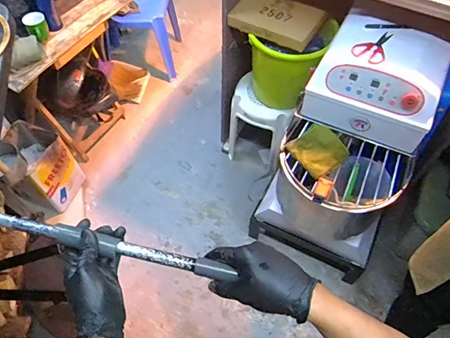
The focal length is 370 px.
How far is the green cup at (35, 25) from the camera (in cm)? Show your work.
Opposite edges: (28, 12), (46, 41)
True span: about 13.4 cm
Span in pixels = sqrt((46 - 28)^2 + (41 - 12)^2) = 34 px
Distance = focal length * true span / span in pixels = 370 * 13.4 / 34 = 145.8 cm
